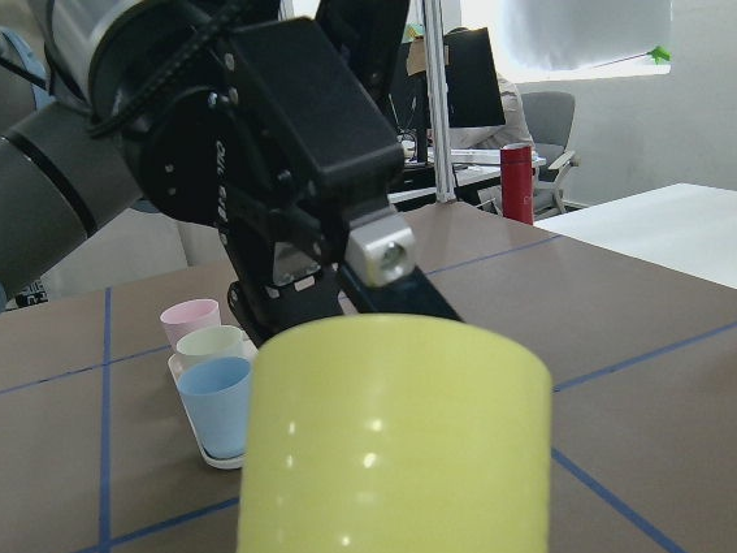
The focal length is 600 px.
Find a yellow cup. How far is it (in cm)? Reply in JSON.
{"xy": [394, 497], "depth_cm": 11.3}
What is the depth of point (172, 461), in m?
0.627
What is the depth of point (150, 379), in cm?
81.1
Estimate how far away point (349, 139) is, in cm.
19.1
